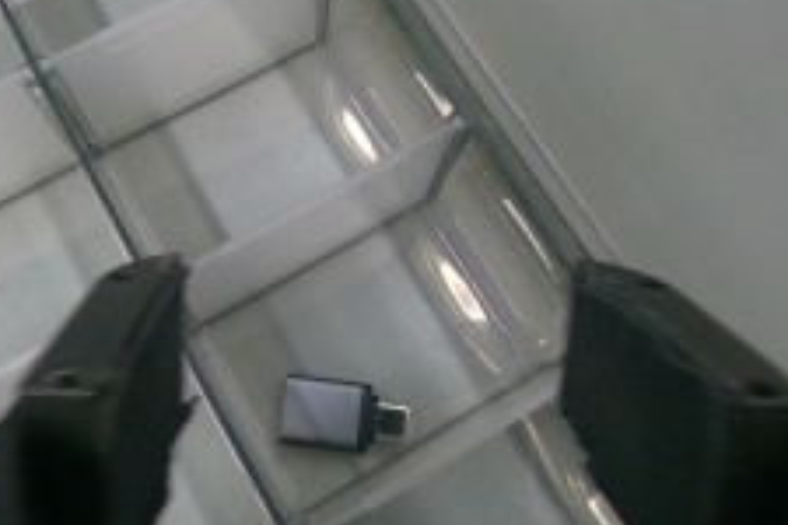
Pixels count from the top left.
(1) Could you tell me the width of the small grey USB adapter at column 334, row 414?
Solution: 0.5 inches
(2) Estimate the actual length of the small grey USB adapter at column 334, row 414.
[a] 1.6 inches
[b] 1.1 inches
Solution: b
